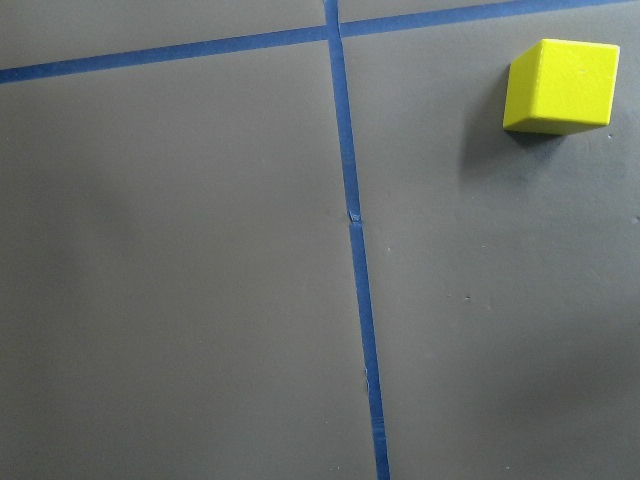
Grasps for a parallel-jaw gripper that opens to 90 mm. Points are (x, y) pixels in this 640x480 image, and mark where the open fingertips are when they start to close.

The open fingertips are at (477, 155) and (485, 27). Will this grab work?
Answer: No

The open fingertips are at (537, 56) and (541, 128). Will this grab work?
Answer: No

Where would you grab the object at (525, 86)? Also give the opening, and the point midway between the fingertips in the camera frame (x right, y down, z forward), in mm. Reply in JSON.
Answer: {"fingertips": [[514, 36], [594, 140]], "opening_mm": 88, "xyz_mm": [156, -102, 309]}

